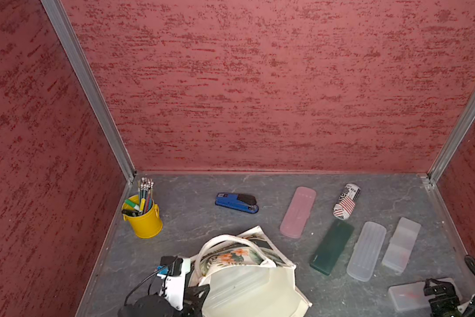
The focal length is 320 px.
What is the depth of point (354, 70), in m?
0.93
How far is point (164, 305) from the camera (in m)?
0.48
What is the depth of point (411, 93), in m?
1.00
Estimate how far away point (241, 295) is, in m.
0.88
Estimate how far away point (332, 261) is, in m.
0.99
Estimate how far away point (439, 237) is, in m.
1.06
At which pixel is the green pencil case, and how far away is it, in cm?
(333, 245), 103.3 cm
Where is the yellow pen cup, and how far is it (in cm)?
(140, 208), 98.8 cm
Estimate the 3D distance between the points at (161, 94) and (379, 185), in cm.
82.7
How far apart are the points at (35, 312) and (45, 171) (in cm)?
34.5
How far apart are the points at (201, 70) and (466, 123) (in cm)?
87.8
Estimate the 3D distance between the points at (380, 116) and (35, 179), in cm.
100.5
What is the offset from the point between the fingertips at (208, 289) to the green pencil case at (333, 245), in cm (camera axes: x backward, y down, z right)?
-36.6, -4.3, 33.7
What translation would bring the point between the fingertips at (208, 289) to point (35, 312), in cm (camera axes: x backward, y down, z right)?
-10.0, 8.3, -43.5
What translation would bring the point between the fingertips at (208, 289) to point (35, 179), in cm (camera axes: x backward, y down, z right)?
-9.5, -23.8, -43.2
